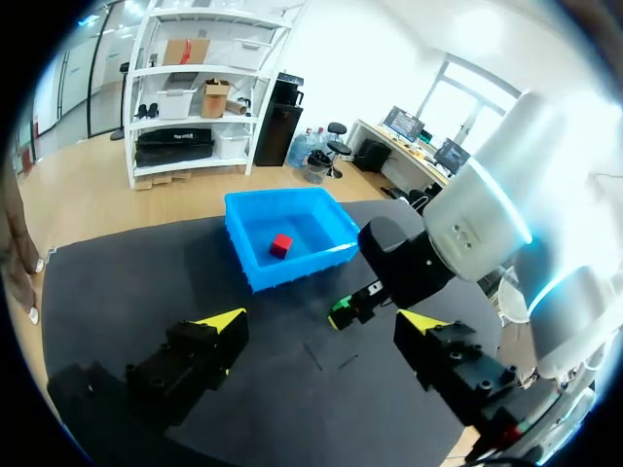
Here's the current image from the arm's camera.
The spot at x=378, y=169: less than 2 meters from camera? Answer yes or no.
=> No
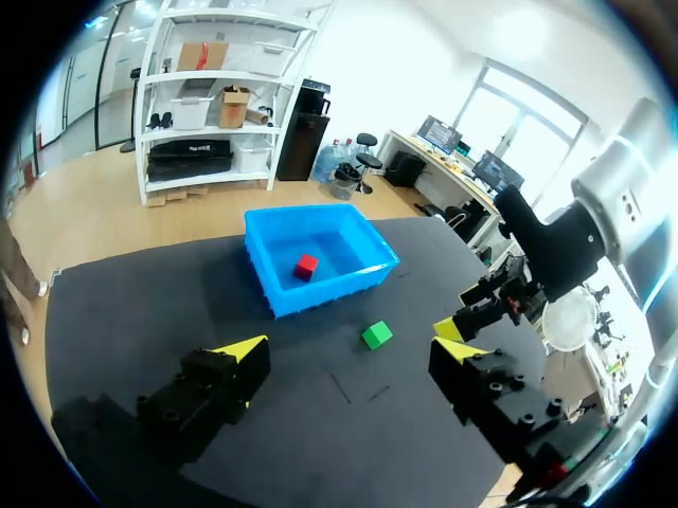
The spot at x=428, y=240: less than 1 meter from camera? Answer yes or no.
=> Yes
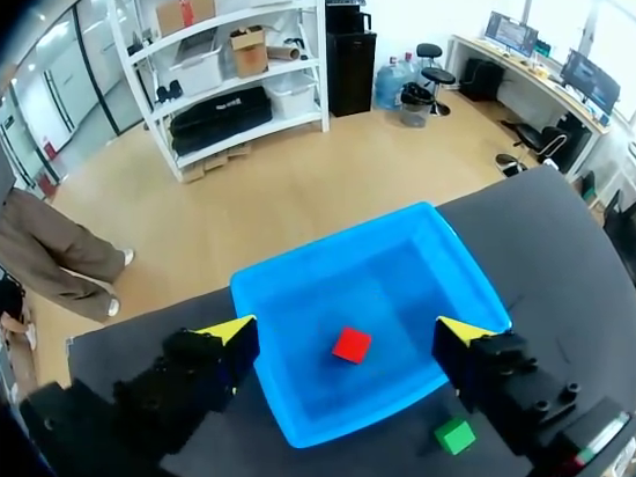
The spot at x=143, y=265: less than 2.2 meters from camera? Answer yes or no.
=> Yes
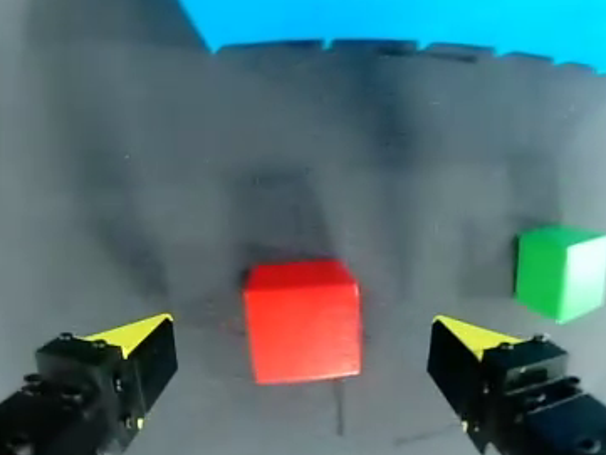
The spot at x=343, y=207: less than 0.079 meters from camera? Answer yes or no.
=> No
